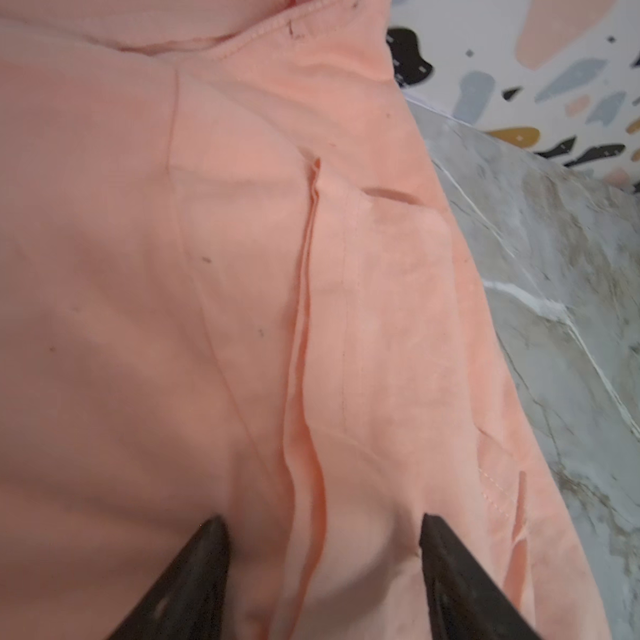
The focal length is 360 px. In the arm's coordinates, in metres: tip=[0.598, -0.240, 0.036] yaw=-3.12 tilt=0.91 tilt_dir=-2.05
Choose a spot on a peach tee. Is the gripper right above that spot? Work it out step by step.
Peach tee: at (40, 278)
Going straight down, the gripper lands at: (304, 537)
Gap right in the picture ≈ -0.071 m
Gap up in the picture ≈ 0.061 m
Picture right, in the arm's axes = (cos(yaw), sin(yaw)) = (cos(-3.12), sin(-3.12)) = (-1.000, -0.022)
Picture up, in the arm's axes = (-sin(yaw), cos(yaw)) = (0.022, -1.000)
Move = gap right * picture right + gap up * picture up = -0.071 * (-1.000, -0.022) + 0.061 * (0.022, -1.000) = (0.072, -0.059) m
New position = tip + move = (0.598, -0.240) + (0.072, -0.059) = (0.670, -0.299) m
Length of the move = sqrt(0.072^2 + (-0.059)^2) = 0.093 m
Lined up (within 0.02 m)? 0.093 >= 0.02, so no
